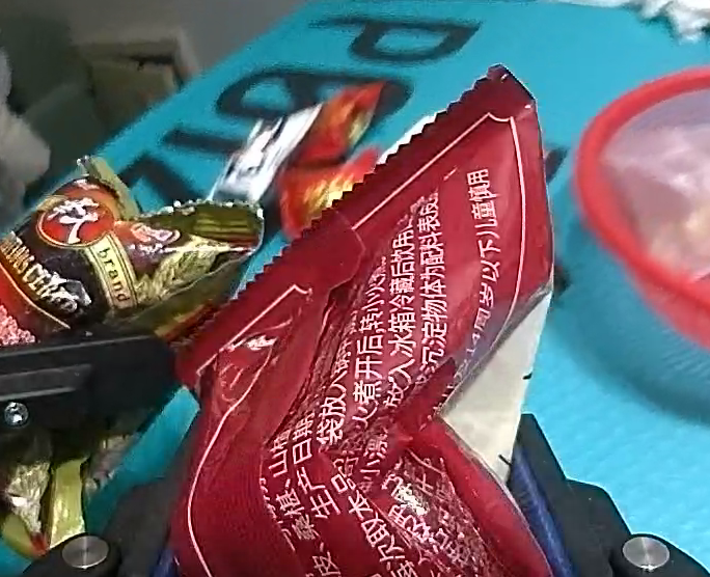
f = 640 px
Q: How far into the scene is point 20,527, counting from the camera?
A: 4.6 in
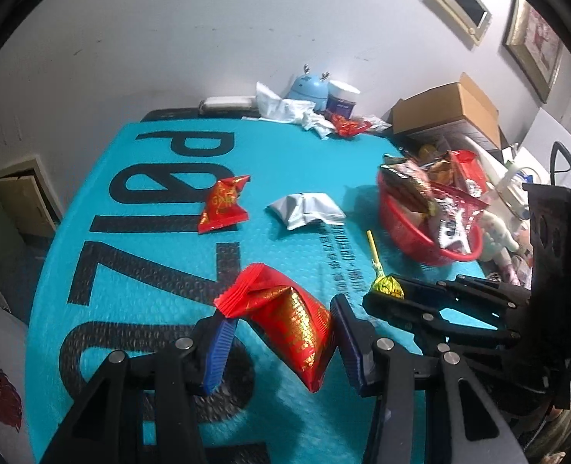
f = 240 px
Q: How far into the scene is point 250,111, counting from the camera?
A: 17.5 in
